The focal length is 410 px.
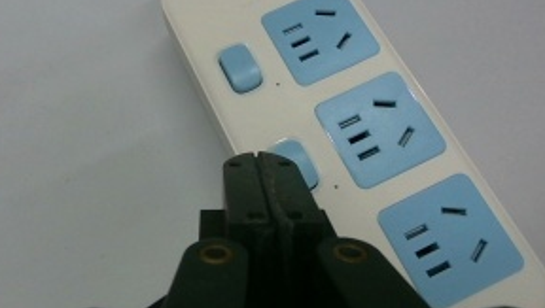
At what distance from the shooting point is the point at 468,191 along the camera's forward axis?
0.141 meters

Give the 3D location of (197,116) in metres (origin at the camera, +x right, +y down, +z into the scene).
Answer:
(-0.033, -0.016, 0.176)

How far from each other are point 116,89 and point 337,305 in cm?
14.9

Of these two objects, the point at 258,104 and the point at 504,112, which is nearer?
the point at 258,104

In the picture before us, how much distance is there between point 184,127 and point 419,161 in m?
0.093

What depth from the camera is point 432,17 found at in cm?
19.9

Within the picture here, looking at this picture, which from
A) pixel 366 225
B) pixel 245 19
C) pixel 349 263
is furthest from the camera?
pixel 245 19

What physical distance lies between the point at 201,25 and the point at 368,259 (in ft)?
0.383

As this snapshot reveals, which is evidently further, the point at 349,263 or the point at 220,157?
the point at 220,157

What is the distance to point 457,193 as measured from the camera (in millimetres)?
140

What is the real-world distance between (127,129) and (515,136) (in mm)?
163

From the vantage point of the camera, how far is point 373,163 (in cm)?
14.2

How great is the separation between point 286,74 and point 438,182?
0.063m

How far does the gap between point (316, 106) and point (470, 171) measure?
0.054m

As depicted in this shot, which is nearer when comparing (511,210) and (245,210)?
(245,210)

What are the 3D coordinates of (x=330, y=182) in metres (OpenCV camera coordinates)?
(0.019, 0.009, 0.140)

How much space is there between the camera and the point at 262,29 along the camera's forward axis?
0.512 feet

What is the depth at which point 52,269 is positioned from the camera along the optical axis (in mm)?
153

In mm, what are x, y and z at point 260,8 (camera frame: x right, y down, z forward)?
(-5, -56, 159)

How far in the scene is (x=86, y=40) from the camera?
185mm

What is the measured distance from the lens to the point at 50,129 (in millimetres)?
171

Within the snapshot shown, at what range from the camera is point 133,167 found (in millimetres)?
168

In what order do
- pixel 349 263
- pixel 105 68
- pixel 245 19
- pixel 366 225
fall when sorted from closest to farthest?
pixel 349 263 → pixel 366 225 → pixel 245 19 → pixel 105 68
